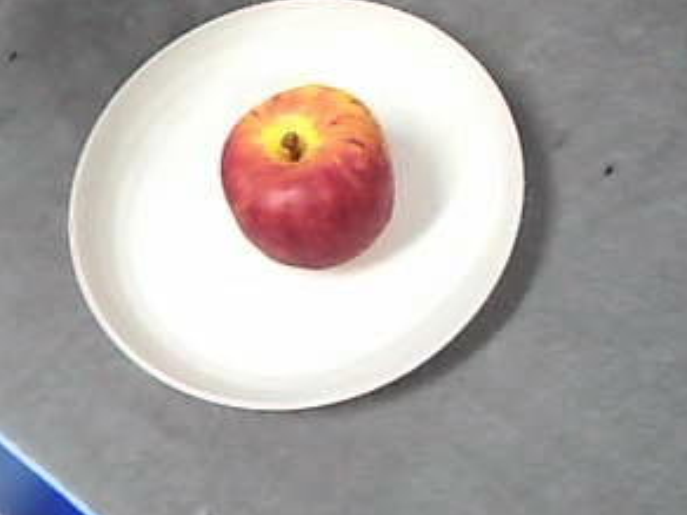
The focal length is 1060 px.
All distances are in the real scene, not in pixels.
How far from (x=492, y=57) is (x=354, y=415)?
0.602 feet

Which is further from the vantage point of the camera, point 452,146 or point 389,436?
point 452,146

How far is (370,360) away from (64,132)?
0.659 ft

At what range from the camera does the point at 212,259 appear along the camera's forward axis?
48.6cm

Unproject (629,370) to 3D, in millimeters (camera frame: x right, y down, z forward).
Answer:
(115, 47, 447)

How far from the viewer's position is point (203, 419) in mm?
458

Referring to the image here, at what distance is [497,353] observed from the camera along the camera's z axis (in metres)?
0.457

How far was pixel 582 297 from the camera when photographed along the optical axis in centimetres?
46.3

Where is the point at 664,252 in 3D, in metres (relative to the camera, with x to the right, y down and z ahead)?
(0.132, -0.001, 0.467)

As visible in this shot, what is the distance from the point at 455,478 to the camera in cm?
43.6

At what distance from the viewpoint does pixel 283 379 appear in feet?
1.484

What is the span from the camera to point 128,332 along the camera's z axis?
45.8 cm

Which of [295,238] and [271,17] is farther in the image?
[271,17]

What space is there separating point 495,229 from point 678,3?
5.64 inches

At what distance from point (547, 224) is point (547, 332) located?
0.050 metres

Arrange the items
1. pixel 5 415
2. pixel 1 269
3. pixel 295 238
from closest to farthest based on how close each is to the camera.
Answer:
1. pixel 295 238
2. pixel 5 415
3. pixel 1 269

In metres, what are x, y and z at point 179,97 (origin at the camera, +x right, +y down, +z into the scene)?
(-0.079, -0.078, 0.515)

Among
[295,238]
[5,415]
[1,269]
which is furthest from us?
[1,269]

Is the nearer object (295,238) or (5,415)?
(295,238)

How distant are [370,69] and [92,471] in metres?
0.227

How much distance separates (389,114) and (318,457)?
6.52 inches

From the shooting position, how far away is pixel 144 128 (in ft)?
1.666

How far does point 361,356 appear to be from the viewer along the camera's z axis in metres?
0.456
